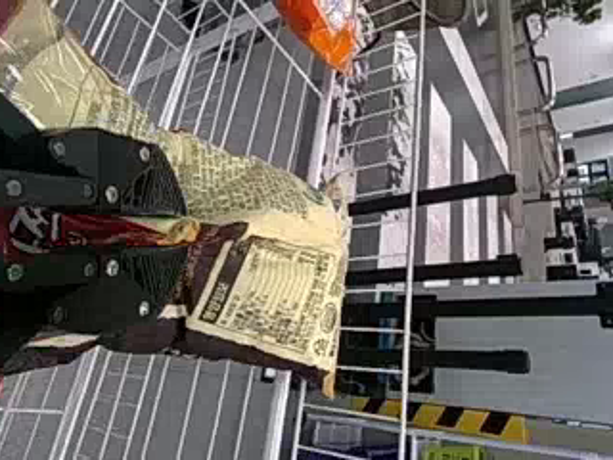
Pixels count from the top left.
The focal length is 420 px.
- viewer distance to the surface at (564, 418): 153.5 centimetres
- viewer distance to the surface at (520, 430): 155.6 centimetres
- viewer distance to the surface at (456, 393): 179.2 centimetres
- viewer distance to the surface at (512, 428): 157.3 centimetres
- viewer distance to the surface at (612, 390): 148.5 centimetres
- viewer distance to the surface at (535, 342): 169.3 centimetres
